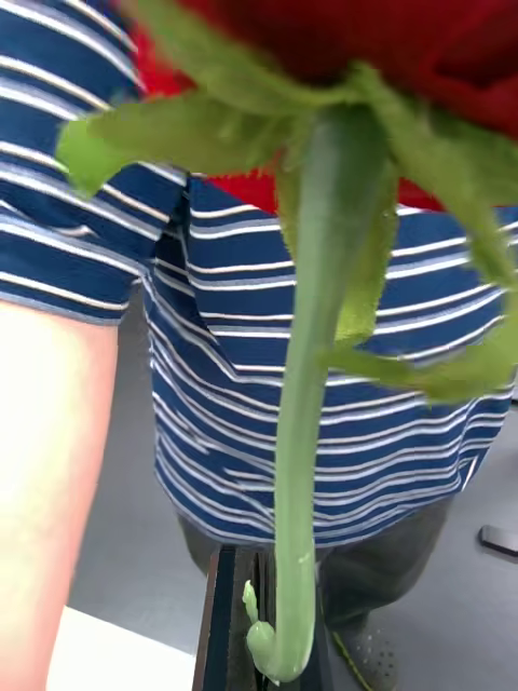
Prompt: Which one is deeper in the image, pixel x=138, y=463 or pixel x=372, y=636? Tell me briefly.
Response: Pixel x=138, y=463 sits farther back.

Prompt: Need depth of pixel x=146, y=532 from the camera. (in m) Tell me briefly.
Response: Approximately 1.33 metres.

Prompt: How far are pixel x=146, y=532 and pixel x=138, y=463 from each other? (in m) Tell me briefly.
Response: I get 0.28 metres.

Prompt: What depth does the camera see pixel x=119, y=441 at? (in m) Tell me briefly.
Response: 1.63 metres from the camera.

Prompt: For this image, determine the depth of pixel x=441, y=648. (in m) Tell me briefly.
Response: The depth is 1.06 metres.

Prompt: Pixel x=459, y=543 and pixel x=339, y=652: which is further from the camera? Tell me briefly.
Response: I'd go with pixel x=459, y=543.

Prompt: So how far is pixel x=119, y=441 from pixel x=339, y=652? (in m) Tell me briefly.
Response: Approximately 1.02 metres.

